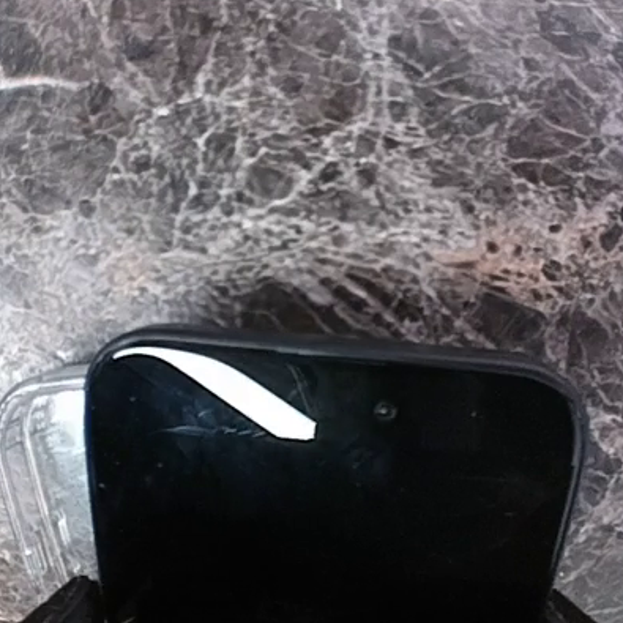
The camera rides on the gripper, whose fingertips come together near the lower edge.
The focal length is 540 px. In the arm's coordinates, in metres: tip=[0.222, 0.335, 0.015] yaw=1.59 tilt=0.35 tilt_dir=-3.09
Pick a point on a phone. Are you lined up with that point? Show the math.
Phone: pixel (330, 516)
Spot straight below the gripper: (306, 611)
Error right in the image ~ 0.003 m
Error up in the image ~ 0.026 m
Image right, in the arm's axes = (cos(yaw), sin(yaw)) = (cos(1.59), sin(1.59)) = (-0.019, 1.000)
Image up, in the arm's axes = (-sin(yaw), cos(yaw)) = (-1.000, -0.019)
Move = error right * image right + error up * image up = 0.003 * (-0.019, 1.000) + 0.026 * (-1.000, -0.019) = (-0.026, 0.003) m
New position = tip + move = (0.222, 0.335) + (-0.026, 0.003) = (0.196, 0.338) m
Distance to move = sqrt((-0.026)**2 + 0.003**2) = 0.026 m
Lined up (within 0.02 m)? 0.026 >= 0.02, so no
